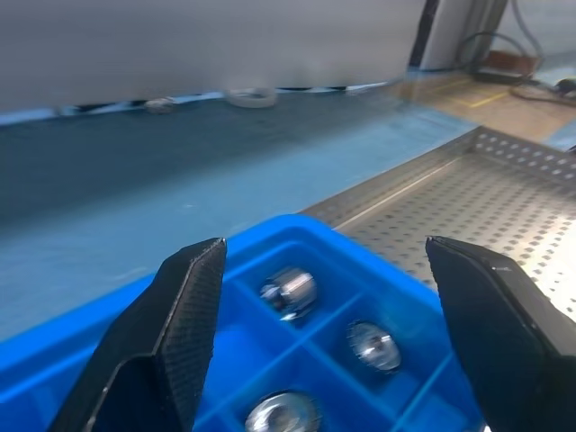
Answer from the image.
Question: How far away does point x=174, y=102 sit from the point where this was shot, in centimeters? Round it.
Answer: roughly 55 cm

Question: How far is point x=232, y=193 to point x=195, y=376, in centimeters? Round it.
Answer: roughly 28 cm

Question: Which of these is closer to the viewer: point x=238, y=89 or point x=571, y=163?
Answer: point x=571, y=163

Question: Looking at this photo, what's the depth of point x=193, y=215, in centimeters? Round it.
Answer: roughly 31 cm

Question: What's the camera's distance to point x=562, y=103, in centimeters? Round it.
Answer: roughly 80 cm

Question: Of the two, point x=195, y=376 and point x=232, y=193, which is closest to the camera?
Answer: point x=195, y=376

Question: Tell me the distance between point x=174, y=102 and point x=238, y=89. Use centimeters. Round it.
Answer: roughly 11 cm

